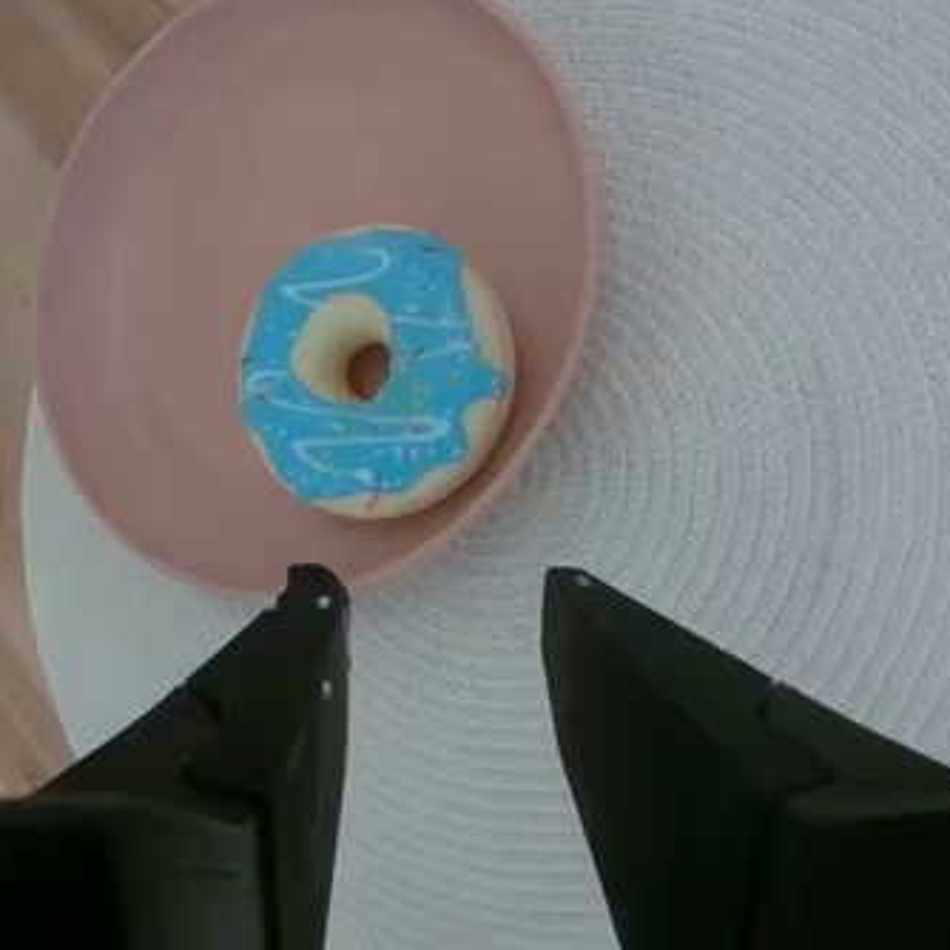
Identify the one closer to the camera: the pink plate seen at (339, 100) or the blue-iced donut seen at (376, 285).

the blue-iced donut

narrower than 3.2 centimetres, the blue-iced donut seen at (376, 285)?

no

